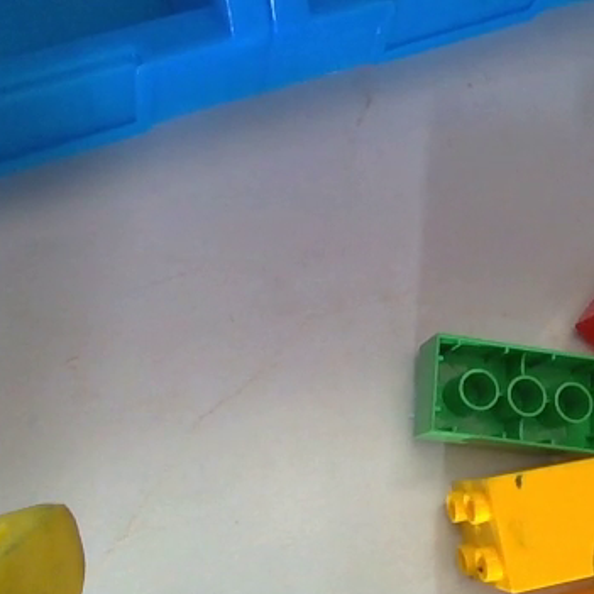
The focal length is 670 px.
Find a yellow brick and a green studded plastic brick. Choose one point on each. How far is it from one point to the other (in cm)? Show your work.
Yellow brick: at (527, 523), depth: about 19.0 cm
Green studded plastic brick: at (493, 393), depth: about 21.2 cm
Difference in the image plane: about 3.4 cm
Depth difference = 21.2 - 19.0 = 2.2 cm
Straight-line distance = sqrt(difference in the image plane^2 + depth difference^2) = sqrt(3.4^2 + 2.2^2) = 4.0 cm
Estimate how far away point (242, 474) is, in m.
0.211
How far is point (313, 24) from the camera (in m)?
0.200
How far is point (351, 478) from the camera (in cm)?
21.6
